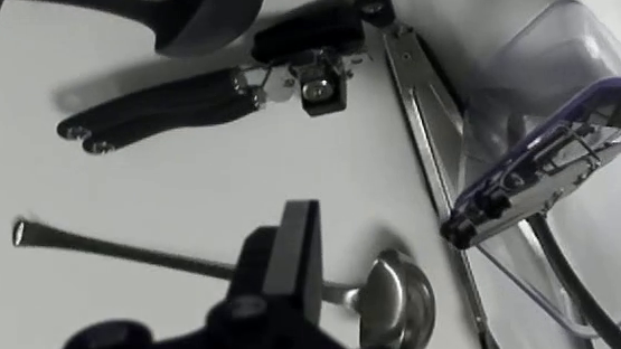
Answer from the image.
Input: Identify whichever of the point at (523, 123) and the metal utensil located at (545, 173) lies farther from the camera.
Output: the point at (523, 123)
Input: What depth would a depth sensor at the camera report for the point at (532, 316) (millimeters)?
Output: 561 mm
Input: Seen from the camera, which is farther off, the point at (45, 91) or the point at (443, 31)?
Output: the point at (45, 91)
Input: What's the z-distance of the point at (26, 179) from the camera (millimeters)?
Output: 587 mm
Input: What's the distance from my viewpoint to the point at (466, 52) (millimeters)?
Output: 482 mm
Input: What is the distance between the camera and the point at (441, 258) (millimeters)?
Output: 553 mm
